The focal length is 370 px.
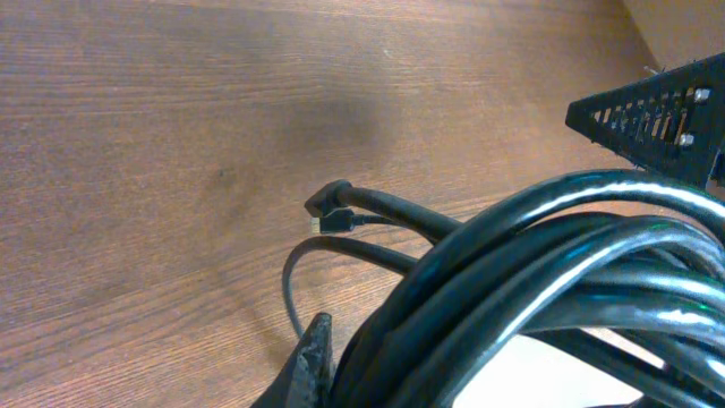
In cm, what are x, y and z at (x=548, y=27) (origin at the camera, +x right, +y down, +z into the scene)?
(31.5, -30.1, 62.0)

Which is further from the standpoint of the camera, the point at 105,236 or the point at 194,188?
the point at 194,188

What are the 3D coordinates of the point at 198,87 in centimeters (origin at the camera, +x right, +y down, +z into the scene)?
(-14.0, -9.9, 31.1)

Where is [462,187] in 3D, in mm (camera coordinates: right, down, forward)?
(110, -19, 409)

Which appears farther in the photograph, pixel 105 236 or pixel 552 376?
pixel 552 376

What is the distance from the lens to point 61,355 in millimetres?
219

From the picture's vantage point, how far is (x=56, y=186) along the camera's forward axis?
24.5cm

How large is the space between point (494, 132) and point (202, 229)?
1.181 ft

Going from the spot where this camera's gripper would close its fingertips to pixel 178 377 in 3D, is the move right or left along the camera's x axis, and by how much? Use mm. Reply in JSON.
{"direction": "left", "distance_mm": 121}

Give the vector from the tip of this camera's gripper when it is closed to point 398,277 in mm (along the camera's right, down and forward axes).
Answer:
(33, 32, 242)

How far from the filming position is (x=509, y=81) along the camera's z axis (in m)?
0.515

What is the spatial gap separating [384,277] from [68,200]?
0.799ft

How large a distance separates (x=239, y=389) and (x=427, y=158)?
278 mm

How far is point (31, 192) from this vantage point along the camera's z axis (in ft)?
0.780

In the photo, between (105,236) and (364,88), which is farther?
(364,88)

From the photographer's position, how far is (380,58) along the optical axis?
0.417 meters

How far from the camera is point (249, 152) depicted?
1.026ft

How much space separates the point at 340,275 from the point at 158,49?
245 millimetres

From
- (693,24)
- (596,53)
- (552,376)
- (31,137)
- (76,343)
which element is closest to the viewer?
(76,343)

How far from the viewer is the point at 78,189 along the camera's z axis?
9.82 inches

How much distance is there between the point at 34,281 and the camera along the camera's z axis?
22.4cm

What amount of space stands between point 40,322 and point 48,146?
4.60 inches

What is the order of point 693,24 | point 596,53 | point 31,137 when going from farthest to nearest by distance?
1. point 693,24
2. point 596,53
3. point 31,137

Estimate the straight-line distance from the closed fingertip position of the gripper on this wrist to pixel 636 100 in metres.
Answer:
0.198

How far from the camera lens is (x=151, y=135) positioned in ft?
0.926

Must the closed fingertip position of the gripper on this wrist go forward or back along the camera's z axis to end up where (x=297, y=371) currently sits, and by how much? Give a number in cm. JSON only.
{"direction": "back", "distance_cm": 3.1}

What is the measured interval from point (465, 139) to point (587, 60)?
1.271 ft
